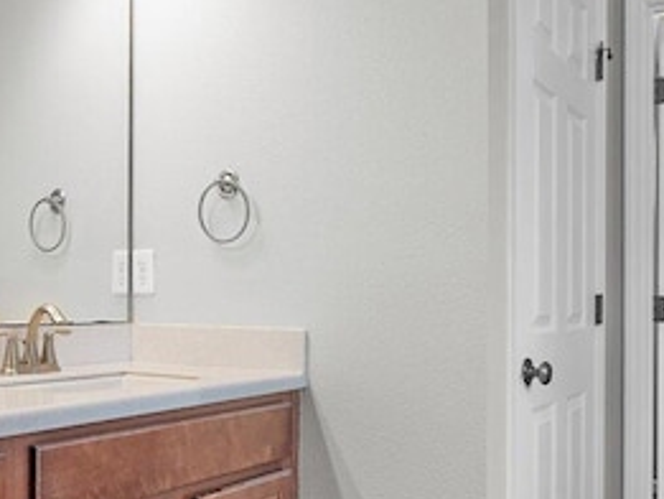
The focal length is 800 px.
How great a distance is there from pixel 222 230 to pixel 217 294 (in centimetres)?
16

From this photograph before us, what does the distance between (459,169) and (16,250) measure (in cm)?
110

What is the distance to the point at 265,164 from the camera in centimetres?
193

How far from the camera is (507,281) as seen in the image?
1.72 meters

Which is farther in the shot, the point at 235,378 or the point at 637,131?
the point at 637,131

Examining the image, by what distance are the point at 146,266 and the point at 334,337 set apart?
0.60 meters

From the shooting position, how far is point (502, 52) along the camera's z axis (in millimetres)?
1742

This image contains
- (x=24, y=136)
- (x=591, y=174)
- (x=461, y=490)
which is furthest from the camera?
(x=591, y=174)

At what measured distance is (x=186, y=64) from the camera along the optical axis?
209 cm

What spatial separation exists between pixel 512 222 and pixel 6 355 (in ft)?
3.92

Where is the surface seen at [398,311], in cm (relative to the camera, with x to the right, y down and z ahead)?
(14, 14, 174)

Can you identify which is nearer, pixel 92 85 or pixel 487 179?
pixel 487 179

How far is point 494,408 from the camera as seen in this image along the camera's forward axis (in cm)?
166

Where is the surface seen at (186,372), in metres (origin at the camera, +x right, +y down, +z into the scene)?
(-0.35, 0.30, 1.88)

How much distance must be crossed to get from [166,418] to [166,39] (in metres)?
1.09

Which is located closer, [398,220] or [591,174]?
[398,220]

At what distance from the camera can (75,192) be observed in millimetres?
2083

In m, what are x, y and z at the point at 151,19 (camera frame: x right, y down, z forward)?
(-0.49, -0.61, 2.16)

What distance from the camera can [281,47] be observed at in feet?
6.33

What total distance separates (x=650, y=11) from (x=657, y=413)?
132cm

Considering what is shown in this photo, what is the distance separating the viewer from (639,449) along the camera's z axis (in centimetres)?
258

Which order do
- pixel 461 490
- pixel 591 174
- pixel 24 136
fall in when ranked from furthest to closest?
pixel 591 174
pixel 24 136
pixel 461 490

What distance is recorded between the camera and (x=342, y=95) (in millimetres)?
1837
